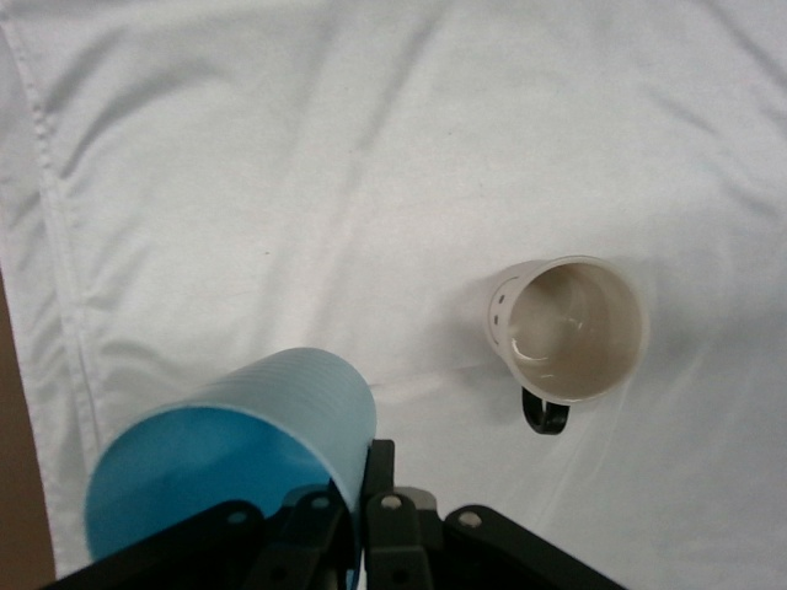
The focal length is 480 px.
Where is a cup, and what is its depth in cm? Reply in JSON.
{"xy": [567, 325], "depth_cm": 38.3}
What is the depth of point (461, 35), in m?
0.36
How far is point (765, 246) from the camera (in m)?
0.38
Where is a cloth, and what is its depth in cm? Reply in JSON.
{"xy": [241, 181], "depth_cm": 37.1}
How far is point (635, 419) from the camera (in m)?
0.39
